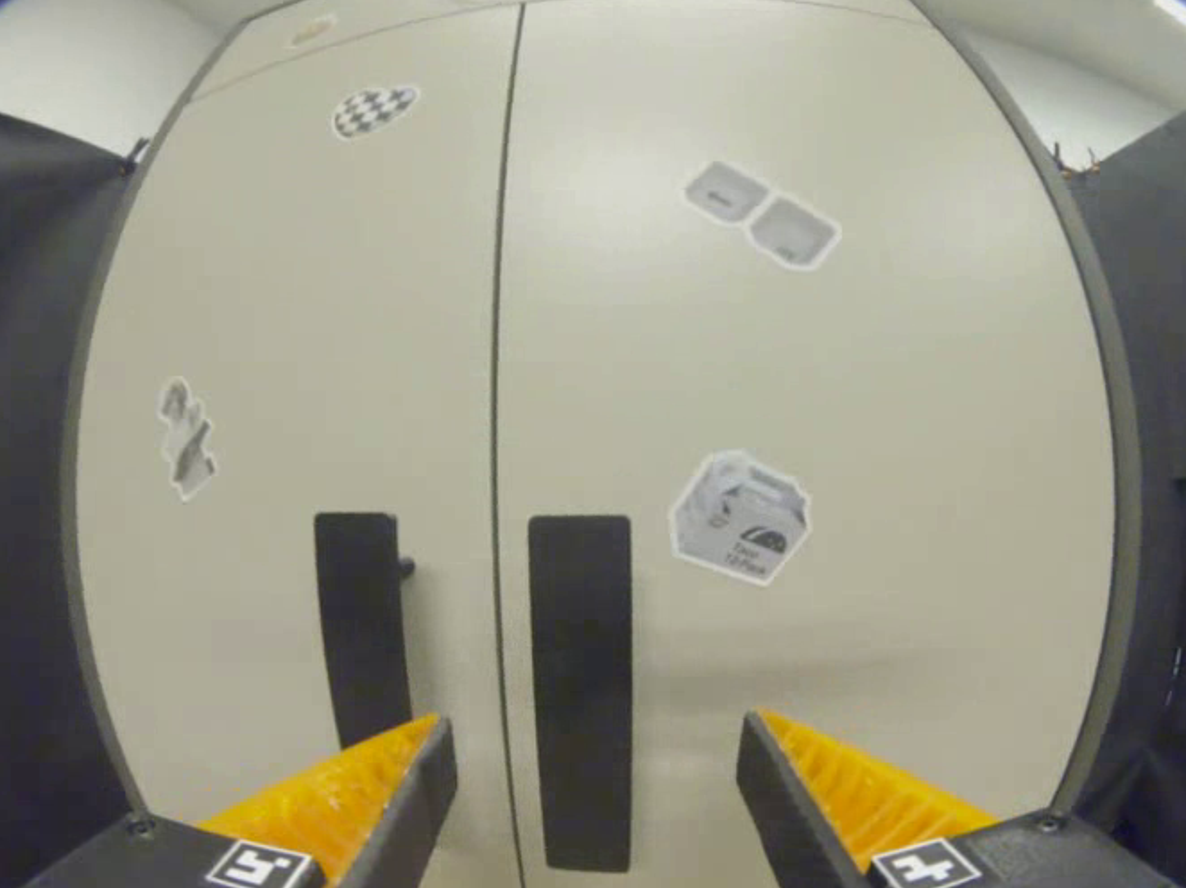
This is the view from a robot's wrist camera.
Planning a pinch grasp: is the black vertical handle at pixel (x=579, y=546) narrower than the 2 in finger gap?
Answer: yes
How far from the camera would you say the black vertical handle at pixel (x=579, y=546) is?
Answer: 167 mm
